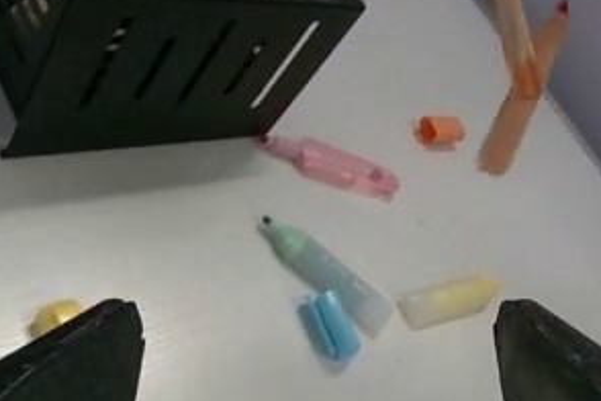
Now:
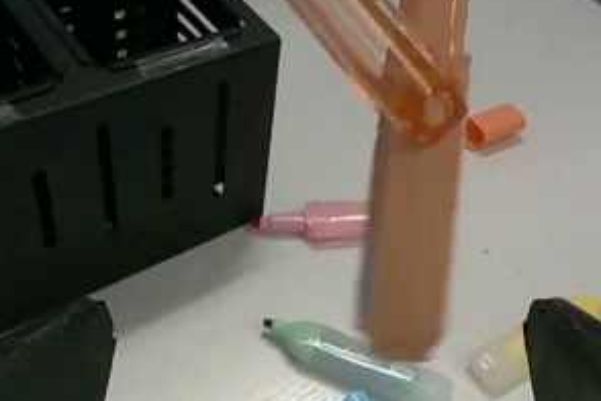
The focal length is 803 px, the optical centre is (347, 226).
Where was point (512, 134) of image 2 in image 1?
[451, 141]
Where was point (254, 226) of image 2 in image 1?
[260, 140]
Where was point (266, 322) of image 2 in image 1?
[265, 218]
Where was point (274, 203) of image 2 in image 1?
[280, 128]
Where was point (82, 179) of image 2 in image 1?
[192, 55]
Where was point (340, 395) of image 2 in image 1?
[313, 292]
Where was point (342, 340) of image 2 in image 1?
[320, 251]
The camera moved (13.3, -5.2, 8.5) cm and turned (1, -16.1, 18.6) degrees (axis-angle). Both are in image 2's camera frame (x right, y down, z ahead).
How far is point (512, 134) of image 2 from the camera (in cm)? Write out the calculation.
Same point in image 1: (451, 141)
Lens distortion: small
Without the rotation = (451, 141) rotated by (-1, 16.1, -18.6) degrees = (657, 80)
Parallax in x = 657 - 512 = 145 px
Pixels from centre = 657 - 347 = 310 px
Depth = (focal length × move right - pixels from centre × move ahead) / parallax = (803 × 13.3 - 310 × 8.5) / 145 = (10679.9 - 2635) / 145 = 8044.9 / 145 = 55.5 cm
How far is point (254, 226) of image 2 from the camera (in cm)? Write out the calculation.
Same point in image 1: (260, 140)
Lens distortion: small
Without the rotation = (260, 140) rotated by (-1, 16.1, -18.6) degrees = (462, 149)
Parallax in x = 462 - 254 = 208 px
Pixels from centre = 462 - 347 = 115 px
Depth = (focal length × move right - pixels from centre × move ahead) / parallax = (803 × 13.3 - 115 × 8.5) / 208 = (10679.9 - 977.5) / 208 = 9702.4 / 208 = 46.6 cm
